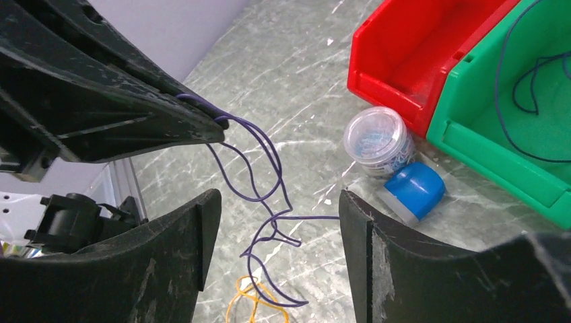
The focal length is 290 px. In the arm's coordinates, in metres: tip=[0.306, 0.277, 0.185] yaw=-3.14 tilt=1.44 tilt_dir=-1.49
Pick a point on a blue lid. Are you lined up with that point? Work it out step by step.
Blue lid: at (415, 185)
Where the gripper would land if lowered vertically: (382, 262)
Offset right in the picture: about 0.047 m
Offset up in the picture: about 0.058 m
Picture right, in the arm's axes = (cos(yaw), sin(yaw)) = (cos(-3.14), sin(-3.14)) = (-1.000, -0.002)
Picture up, in the arm's axes = (-sin(yaw), cos(yaw)) = (0.002, -1.000)
Move = offset right * picture right + offset up * picture up = 0.047 * (-1.000, -0.002) + 0.058 * (0.002, -1.000) = (-0.047, -0.058) m
Goal = tip + move = (0.306, 0.277) + (-0.047, -0.058) = (0.259, 0.219) m
Distance to move = sqrt((-0.047)^2 + (-0.058)^2) = 0.075 m
Lined up (within 0.02 m)? 0.075 >= 0.02, so no
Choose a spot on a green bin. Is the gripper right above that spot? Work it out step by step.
Green bin: at (464, 130)
Where the gripper would land if lowered vertically: (382, 262)
Offset right in the picture: about 0.098 m
Offset up in the picture: about 0.084 m
Picture right, in the arm's axes = (cos(yaw), sin(yaw)) = (cos(-3.14), sin(-3.14)) = (-1.000, -0.002)
Picture up, in the arm's axes = (-sin(yaw), cos(yaw)) = (0.002, -1.000)
Move = offset right * picture right + offset up * picture up = 0.098 * (-1.000, -0.002) + 0.084 * (0.002, -1.000) = (-0.098, -0.084) m
Goal = tip + move = (0.306, 0.277) + (-0.098, -0.084) = (0.208, 0.193) m
Distance to move = sqrt((-0.098)^2 + (-0.084)^2) = 0.129 m
Lined up (within 0.02 m)? 0.129 >= 0.02, so no
